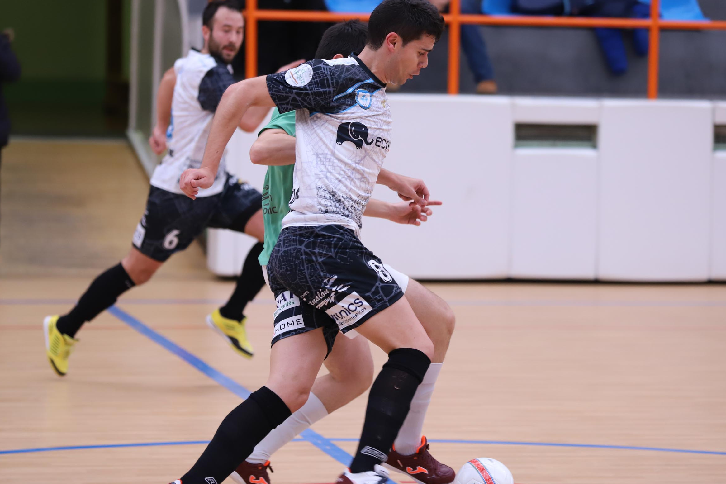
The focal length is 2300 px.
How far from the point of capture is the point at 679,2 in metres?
22.2

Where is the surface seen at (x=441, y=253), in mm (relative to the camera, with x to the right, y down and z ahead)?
(642, 96, 18850)

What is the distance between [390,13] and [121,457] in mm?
2802

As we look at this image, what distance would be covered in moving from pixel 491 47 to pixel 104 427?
478 inches

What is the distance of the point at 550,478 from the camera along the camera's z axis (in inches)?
327

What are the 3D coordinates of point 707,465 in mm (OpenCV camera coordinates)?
(1299, 843, 8675)

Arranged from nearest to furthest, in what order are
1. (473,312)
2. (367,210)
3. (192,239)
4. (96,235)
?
(367,210) < (192,239) < (473,312) < (96,235)

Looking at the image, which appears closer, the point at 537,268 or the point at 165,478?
the point at 165,478

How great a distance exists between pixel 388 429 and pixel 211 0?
5.56 metres

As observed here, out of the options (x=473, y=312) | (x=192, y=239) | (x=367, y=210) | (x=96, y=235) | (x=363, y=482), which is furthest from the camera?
(x=96, y=235)

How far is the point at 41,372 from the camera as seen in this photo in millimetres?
11884

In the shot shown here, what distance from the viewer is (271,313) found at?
52.2ft

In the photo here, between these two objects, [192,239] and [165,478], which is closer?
[165,478]

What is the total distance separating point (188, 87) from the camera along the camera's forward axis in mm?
11500

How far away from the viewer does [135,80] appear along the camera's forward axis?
85.5 feet

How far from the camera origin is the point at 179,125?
11639 millimetres

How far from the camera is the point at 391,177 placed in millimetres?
7144

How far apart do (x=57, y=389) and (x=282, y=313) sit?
14.8 feet

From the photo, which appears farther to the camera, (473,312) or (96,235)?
(96,235)

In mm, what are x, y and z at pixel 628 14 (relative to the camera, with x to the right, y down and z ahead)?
(2362, -2018, 20454)

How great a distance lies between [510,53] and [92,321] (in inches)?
289

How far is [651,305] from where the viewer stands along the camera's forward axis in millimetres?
17322

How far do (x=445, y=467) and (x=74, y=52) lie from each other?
33.4m
